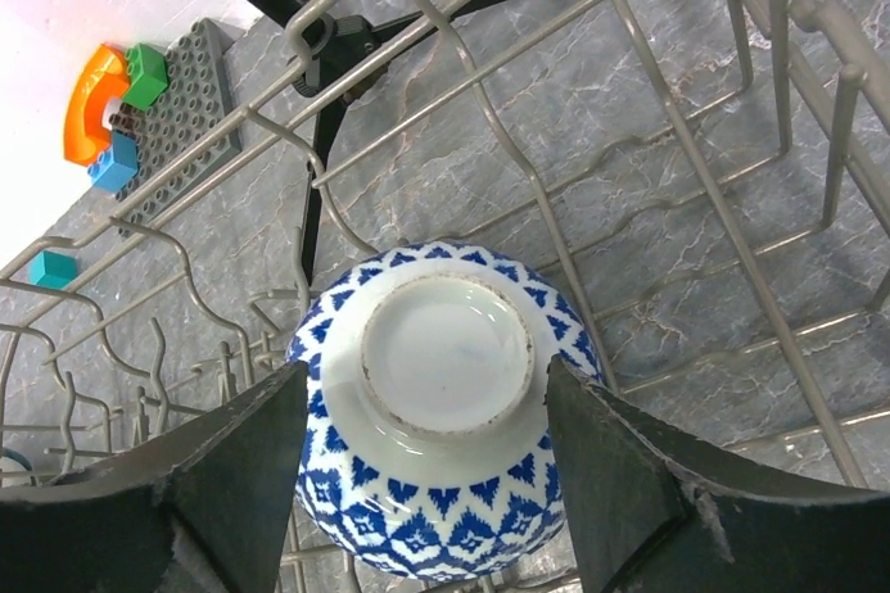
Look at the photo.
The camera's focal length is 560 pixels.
What is the current distance between the fingertips and the teal block at <52, 270>? No need to be exact.
43 cm

